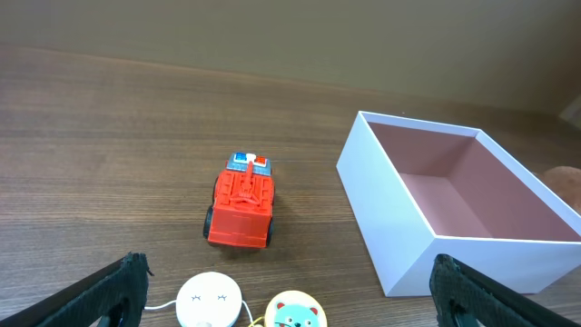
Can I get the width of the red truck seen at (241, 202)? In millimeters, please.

49 millimetres

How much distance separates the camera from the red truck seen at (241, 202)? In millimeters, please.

235 millimetres

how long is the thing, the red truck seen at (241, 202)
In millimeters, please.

84 millimetres

